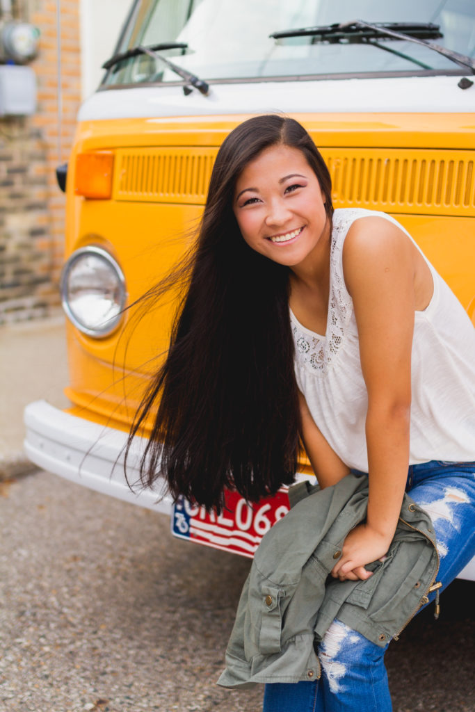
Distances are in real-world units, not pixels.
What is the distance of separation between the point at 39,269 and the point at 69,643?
4.29 metres

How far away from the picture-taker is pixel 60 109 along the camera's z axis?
2.86 m

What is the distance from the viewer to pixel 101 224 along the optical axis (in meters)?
2.51

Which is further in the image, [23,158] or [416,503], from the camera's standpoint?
[23,158]

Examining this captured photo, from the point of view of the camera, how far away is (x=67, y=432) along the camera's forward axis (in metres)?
2.51

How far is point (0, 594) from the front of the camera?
2.79 m

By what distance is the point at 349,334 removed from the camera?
1706 mm

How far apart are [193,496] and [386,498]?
24.2 inches

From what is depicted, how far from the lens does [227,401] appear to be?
196 centimetres

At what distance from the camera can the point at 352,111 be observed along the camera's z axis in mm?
2066

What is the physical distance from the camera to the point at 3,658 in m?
2.39

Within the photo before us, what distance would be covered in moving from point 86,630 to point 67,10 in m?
5.30

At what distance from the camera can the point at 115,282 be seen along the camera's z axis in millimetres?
2479

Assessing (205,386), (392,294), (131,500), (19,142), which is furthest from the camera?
(19,142)

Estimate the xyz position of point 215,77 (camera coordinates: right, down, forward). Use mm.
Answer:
(-69, -894, 2518)

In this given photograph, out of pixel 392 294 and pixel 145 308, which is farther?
pixel 145 308

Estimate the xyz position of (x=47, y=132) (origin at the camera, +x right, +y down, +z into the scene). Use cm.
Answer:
(-150, -177, 620)

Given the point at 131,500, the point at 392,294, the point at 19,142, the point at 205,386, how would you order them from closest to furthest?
the point at 392,294 < the point at 205,386 < the point at 131,500 < the point at 19,142

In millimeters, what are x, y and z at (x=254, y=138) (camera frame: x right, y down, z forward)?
(36, -449, 1613)

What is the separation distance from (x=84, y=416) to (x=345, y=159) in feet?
4.09

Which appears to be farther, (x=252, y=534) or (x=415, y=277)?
(x=252, y=534)

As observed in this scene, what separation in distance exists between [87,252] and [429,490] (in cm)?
136

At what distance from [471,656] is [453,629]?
0.16 meters
